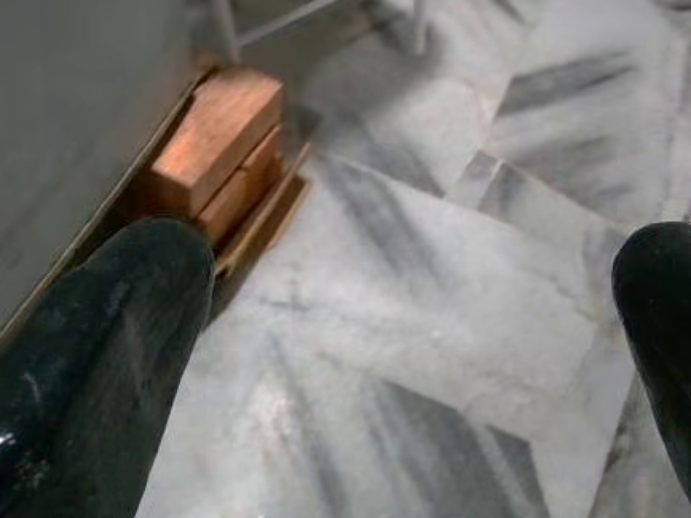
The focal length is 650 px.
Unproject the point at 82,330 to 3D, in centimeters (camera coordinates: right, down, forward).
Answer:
(-2.7, 0.7, 6.7)

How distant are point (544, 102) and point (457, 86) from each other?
160 millimetres

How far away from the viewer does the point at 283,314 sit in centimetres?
86.6

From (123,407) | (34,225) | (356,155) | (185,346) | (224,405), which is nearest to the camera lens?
(123,407)

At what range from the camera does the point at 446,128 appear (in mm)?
1070

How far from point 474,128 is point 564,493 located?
22.79 inches

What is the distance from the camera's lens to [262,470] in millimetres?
765

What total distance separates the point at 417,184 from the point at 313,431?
16.27 inches

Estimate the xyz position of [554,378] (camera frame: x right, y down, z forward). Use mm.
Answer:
(279, 159, 869)

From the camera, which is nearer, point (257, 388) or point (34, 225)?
point (34, 225)

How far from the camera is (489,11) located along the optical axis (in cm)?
124.5

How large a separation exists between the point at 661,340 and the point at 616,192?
40.97 inches

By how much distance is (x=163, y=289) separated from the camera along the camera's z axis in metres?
0.085

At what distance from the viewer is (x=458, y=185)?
1012mm

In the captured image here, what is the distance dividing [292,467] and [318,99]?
59.1cm

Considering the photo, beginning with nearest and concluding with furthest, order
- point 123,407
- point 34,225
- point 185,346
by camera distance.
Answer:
point 123,407, point 185,346, point 34,225

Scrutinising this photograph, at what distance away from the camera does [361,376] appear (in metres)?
0.837

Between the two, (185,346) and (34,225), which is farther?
(34,225)

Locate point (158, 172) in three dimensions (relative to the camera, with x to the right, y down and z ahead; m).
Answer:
(-0.212, -0.098, 0.732)

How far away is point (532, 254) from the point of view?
96.1 cm

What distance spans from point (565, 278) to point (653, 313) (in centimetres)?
90.2

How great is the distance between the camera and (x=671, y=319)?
86 mm

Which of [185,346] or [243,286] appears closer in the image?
[185,346]
